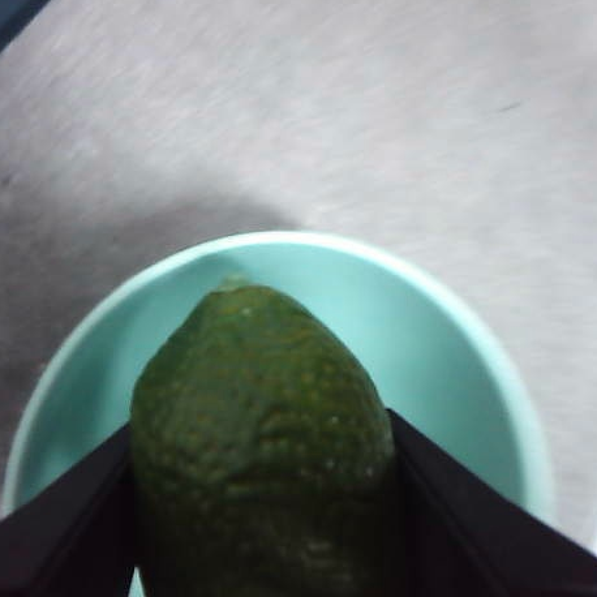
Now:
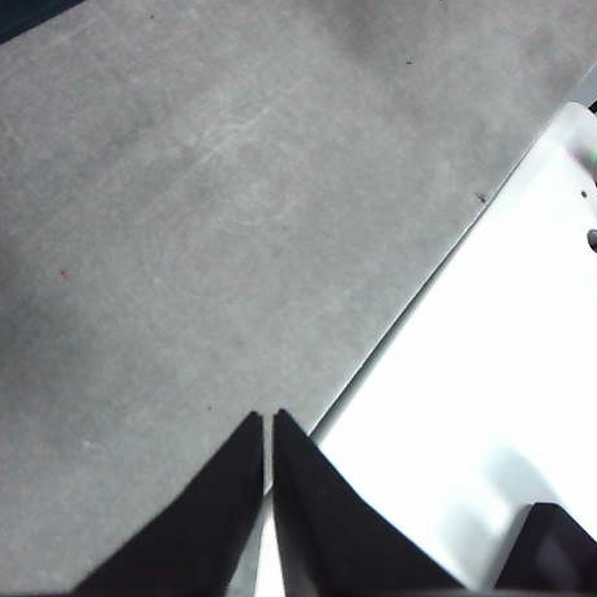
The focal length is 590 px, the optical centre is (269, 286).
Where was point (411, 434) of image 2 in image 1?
out of view
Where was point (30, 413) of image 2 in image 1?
out of view
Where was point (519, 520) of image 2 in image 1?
out of view
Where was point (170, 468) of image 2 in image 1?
out of view
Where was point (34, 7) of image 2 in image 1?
out of view
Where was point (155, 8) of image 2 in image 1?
[15, 152]
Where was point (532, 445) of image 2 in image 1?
out of view
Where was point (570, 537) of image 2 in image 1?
out of view
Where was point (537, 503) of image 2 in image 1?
out of view
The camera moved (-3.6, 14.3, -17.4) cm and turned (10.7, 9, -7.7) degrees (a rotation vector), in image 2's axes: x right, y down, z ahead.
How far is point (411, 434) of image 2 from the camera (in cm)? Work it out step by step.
Match in image 1: out of view, so can't triangulate
Estimated depth ≈ 33.7 cm
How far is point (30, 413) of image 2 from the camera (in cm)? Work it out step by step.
Match in image 1: out of view, so can't triangulate
Estimated depth ≈ 26.5 cm
